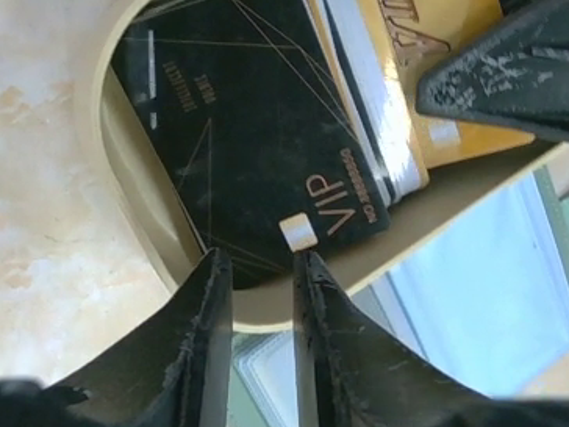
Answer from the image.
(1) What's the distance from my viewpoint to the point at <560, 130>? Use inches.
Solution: 7.5 in.
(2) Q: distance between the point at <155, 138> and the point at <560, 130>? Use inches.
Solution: 4.5 in.
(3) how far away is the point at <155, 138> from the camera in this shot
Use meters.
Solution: 0.187 m.
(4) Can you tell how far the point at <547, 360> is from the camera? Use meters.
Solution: 0.293 m.
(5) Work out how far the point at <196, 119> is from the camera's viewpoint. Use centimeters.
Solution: 18.6 cm.
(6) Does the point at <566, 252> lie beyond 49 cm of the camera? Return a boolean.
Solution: False
